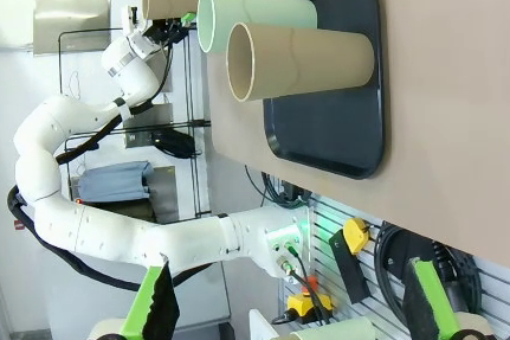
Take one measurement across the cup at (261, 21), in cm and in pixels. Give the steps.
Actual size ≈ 17.0 cm
Edges: (198, 21), (316, 21)
Size in the image = 316 − 198 = 118 px
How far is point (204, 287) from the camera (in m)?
4.491
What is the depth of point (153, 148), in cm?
422.6
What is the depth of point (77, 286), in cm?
421.3
